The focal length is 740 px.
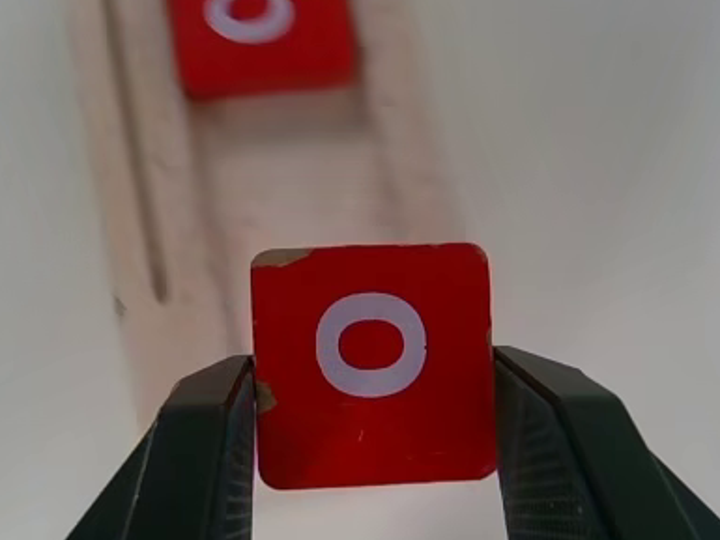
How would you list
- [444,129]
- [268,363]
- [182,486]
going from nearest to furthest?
[182,486]
[268,363]
[444,129]

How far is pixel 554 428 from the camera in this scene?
0.242 ft

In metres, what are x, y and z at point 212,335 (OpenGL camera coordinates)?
(-0.028, -0.013, -0.140)

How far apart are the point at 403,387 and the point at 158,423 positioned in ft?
0.114

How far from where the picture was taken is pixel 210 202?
0.144 m

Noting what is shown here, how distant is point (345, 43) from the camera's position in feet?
0.460

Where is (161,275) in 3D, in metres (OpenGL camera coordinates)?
(-0.038, -0.001, -0.142)

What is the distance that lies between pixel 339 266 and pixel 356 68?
59mm

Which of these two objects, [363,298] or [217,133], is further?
[217,133]

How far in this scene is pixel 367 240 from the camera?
14.1cm

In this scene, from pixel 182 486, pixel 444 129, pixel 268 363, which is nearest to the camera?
pixel 182 486

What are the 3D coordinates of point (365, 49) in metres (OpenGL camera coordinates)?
(0.001, 0.042, -0.144)

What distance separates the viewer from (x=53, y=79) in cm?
14.8

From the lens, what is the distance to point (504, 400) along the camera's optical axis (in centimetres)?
9.4

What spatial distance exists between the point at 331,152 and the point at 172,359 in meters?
0.050

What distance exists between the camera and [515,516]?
8.8 centimetres

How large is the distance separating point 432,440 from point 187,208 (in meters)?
0.073

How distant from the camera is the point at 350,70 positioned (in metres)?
0.142

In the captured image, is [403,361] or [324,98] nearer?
[403,361]

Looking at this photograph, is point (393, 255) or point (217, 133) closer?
point (393, 255)

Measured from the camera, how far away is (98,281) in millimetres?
142

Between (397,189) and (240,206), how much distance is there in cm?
3.0

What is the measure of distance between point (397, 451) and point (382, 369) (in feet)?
0.036
